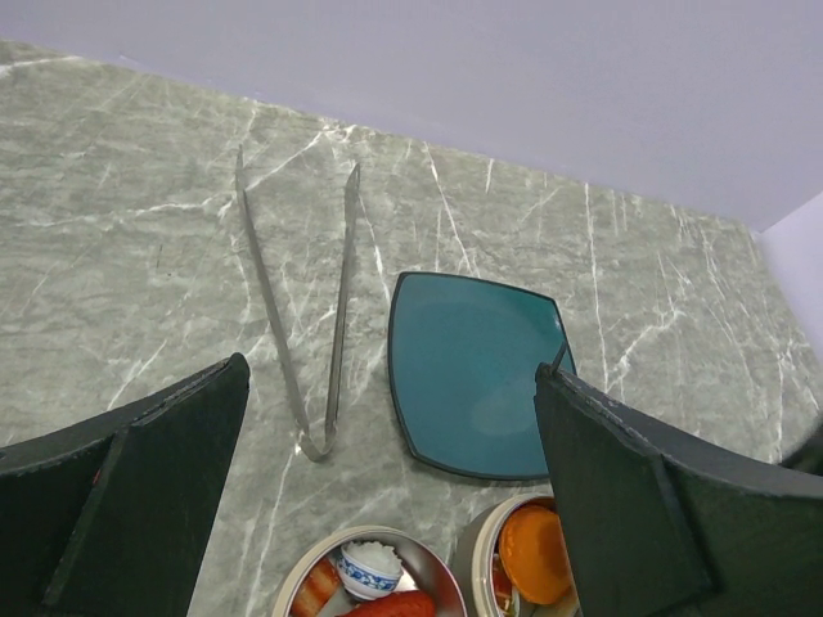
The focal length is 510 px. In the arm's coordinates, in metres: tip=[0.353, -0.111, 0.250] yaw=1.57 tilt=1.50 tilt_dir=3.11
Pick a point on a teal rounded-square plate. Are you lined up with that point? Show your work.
Teal rounded-square plate: pixel (470, 339)
Spot straight below the gripper: (262, 525)
Offset right in the image: about 0.151 m
Offset up in the image: about 0.166 m
Image right, in the arm's axes = (cos(yaw), sin(yaw)) = (cos(1.57), sin(1.57)) = (0.001, 1.000)
Image up, in the arm's axes = (-sin(yaw), cos(yaw)) = (-1.000, 0.001)
Move = offset right * image right + offset up * image up = 0.151 * (0.001, 1.000) + 0.166 * (-1.000, 0.001) = (-0.166, 0.151) m
Target = tip + move = (0.353, -0.111) + (-0.166, 0.151) = (0.187, 0.040) m
Length of the move = sqrt((-0.166)^2 + 0.151^2) = 0.224 m
Lined up (within 0.02 m)? 0.224 >= 0.02, so no
